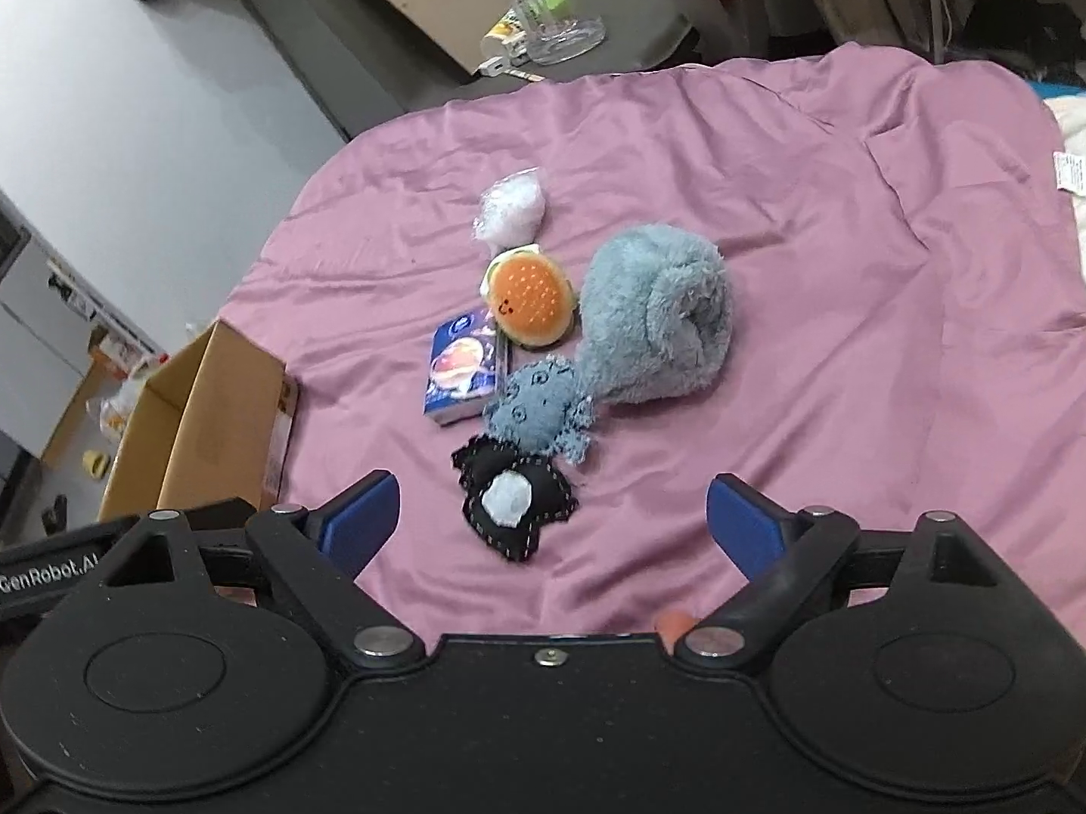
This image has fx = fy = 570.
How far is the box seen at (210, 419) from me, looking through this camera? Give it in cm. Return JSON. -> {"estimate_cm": 35.3}
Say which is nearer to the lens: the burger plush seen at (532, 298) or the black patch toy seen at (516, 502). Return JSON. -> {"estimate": "black patch toy"}
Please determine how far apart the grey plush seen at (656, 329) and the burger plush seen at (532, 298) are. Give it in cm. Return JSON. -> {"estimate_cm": 10.5}
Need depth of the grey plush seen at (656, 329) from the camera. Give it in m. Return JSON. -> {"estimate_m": 0.259}
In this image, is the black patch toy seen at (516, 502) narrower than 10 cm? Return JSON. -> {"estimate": true}
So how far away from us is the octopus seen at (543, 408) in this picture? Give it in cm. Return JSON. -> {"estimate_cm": 30.9}
